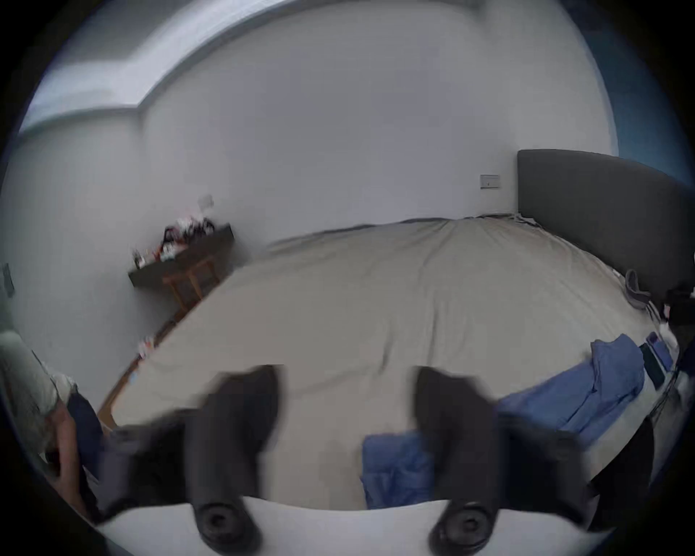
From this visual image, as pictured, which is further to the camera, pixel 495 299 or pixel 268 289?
pixel 268 289

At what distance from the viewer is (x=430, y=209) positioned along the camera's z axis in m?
1.279

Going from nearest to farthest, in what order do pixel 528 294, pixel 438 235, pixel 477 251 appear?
pixel 528 294
pixel 477 251
pixel 438 235

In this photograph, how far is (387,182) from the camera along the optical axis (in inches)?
48.35

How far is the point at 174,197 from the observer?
4.471 feet

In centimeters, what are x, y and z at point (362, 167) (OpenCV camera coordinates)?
(9.6, -71.5, 119.6)

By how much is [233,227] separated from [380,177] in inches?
46.85

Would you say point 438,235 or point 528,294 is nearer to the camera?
point 528,294

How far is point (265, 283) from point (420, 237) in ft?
2.736

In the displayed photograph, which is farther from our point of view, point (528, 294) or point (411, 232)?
point (411, 232)

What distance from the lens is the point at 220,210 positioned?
4.639 ft

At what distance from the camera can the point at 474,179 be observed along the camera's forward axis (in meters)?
1.130

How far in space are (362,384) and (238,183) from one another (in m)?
1.559

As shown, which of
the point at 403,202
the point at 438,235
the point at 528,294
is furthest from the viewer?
the point at 403,202

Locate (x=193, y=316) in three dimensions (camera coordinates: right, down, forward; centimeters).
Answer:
(-74.7, 18.1, 80.4)

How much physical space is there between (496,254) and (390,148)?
35.26 inches

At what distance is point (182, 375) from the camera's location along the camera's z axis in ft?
1.519

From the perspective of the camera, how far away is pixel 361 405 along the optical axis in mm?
343

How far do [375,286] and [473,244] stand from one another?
0.558m

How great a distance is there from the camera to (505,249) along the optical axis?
756 mm

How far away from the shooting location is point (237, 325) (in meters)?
0.664

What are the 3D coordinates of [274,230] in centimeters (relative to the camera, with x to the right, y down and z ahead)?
(-55.5, -36.3, 146.4)

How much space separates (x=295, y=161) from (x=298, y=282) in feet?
2.875
